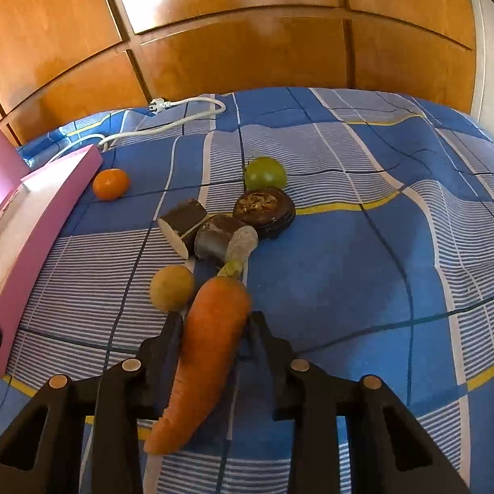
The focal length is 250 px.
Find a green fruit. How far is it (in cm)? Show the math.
Pixel: (265, 172)
Edge pixels: (244, 174), (286, 172)
Size in pixels = sqrt((286 - 244)**2 + (174 - 172)**2) = 42 px
Real size ~ 3.2 cm
Distance from the camera = focal length * real size / size in pixels = 250 * 3.2 / 42 = 19.0 cm
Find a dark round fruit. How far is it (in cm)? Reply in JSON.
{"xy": [264, 206], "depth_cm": 15.6}
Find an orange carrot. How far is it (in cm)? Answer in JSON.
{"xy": [212, 341], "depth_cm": 10.3}
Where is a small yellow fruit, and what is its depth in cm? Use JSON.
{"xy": [172, 287], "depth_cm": 13.6}
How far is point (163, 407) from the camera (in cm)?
6.9
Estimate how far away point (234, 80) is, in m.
0.364
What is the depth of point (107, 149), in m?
0.316
